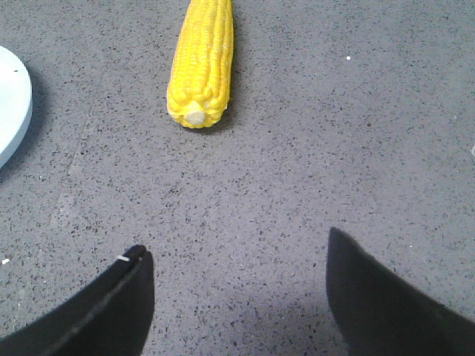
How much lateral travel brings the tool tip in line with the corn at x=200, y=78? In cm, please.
3.0 centimeters left
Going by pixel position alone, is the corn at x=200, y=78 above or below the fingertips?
above
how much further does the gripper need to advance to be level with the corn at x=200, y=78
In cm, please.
approximately 17.8 centimeters
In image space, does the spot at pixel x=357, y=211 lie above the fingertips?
yes
